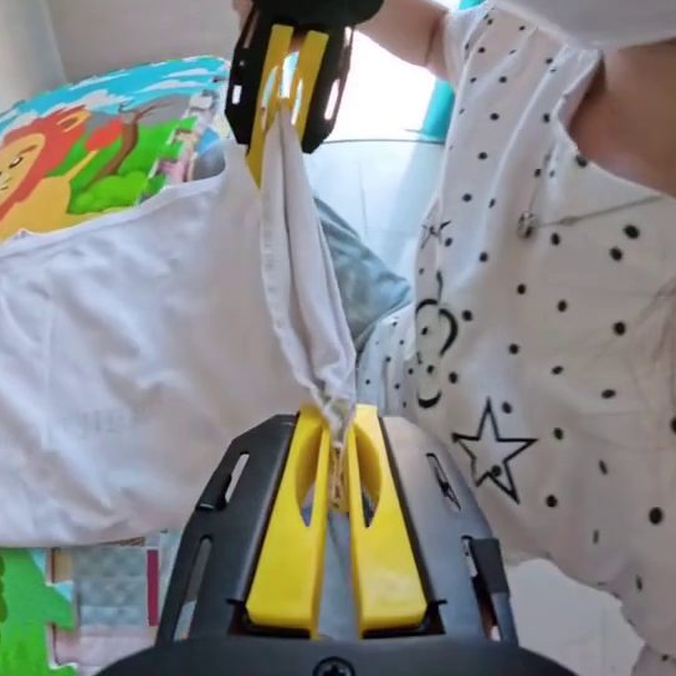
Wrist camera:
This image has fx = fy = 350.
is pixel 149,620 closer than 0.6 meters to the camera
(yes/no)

Yes.

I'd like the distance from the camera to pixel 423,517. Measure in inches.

2.9 inches.

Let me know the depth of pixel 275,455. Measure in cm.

9.2 centimeters.

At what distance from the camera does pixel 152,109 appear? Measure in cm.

52.8 centimeters.

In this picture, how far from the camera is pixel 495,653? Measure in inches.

1.5 inches.

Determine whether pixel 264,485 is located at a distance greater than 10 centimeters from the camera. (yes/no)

No.

